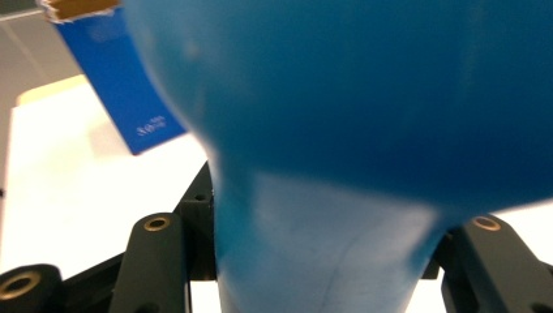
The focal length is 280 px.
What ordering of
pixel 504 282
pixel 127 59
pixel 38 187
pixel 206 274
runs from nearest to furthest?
pixel 504 282 → pixel 206 274 → pixel 127 59 → pixel 38 187

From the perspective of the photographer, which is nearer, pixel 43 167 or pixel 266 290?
pixel 266 290

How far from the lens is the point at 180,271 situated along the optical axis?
0.189 feet

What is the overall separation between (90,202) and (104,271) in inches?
11.40

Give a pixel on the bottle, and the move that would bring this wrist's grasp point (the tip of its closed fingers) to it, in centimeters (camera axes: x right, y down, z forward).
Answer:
(339, 98), offset (0.1, -1.6, -6.8)

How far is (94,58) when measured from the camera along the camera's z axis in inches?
10.73

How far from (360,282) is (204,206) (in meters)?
0.045

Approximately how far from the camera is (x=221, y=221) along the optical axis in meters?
0.072

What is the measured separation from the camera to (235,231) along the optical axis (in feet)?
0.225

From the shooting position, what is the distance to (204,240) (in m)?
0.081

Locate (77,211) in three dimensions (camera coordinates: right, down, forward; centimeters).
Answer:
(-21.1, 6.0, 30.0)

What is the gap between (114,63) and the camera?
0.935ft

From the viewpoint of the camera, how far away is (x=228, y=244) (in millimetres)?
73

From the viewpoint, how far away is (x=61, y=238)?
279mm

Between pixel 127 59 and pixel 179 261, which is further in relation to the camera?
pixel 127 59

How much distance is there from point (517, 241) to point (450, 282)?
0.058ft

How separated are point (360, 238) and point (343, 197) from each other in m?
0.012

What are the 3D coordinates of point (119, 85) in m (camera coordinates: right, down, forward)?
(-0.167, -0.075, 0.300)
